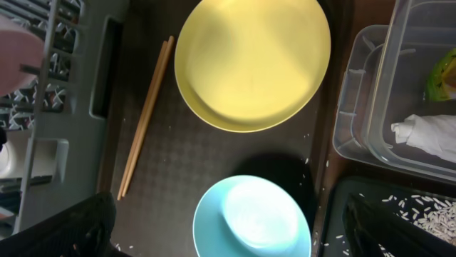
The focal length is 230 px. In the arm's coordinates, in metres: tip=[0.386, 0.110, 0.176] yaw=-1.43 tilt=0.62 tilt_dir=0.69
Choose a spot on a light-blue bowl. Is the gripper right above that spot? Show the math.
Light-blue bowl: pixel (217, 243)
Where the gripper would land: (281, 171)
Error right in the image: about -0.069 m
Error up in the image: about -0.082 m
Image right, in the arm's axes = (cos(yaw), sin(yaw)) = (cos(-1.43), sin(-1.43)) = (0.140, -0.990)
Image up, in the arm's axes = (-sin(yaw), cos(yaw)) = (0.990, 0.140)
Move = error right * image right + error up * image up = -0.069 * (0.140, -0.990) + (-0.082) * (0.990, 0.140) = (-0.091, 0.057) m
New position = tip + move = (0.386, 0.110) + (-0.091, 0.057) = (0.295, 0.167) m
Distance to move = sqrt((-0.091)^2 + 0.057^2) = 0.107 m
Lined up (within 0.02 m)? 0.107 >= 0.02, so no
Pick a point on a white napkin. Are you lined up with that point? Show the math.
White napkin: pixel (426, 132)
Where the gripper would land: (281, 171)
Error right in the image: about 0.129 m
Error up in the image: about 0.040 m
Image right, in the arm's axes = (cos(yaw), sin(yaw)) = (cos(-1.43), sin(-1.43)) = (0.140, -0.990)
Image up, in the arm's axes = (-sin(yaw), cos(yaw)) = (0.990, 0.140)
Move = error right * image right + error up * image up = 0.129 * (0.140, -0.990) + 0.040 * (0.990, 0.140) = (0.058, -0.122) m
New position = tip + move = (0.386, 0.110) + (0.058, -0.122) = (0.444, -0.012) m
Distance to move = sqrt(0.058^2 + (-0.122)^2) = 0.135 m
Lined up (within 0.02 m)? 0.135 >= 0.02, so no
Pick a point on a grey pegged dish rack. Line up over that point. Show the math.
Grey pegged dish rack: pixel (54, 108)
Where the gripper would land: (281, 171)
Error right in the image: about -0.267 m
Error up in the image: about 0.074 m
Image right, in the arm's axes = (cos(yaw), sin(yaw)) = (cos(-1.43), sin(-1.43)) = (0.140, -0.990)
Image up, in the arm's axes = (-sin(yaw), cos(yaw)) = (0.990, 0.140)
Move = error right * image right + error up * image up = -0.267 * (0.140, -0.990) + 0.074 * (0.990, 0.140) = (0.036, 0.275) m
New position = tip + move = (0.386, 0.110) + (0.036, 0.275) = (0.422, 0.385) m
Distance to move = sqrt(0.036^2 + 0.275^2) = 0.277 m
Lined up before moving (within 0.02 m)? 0.277 >= 0.02, so no
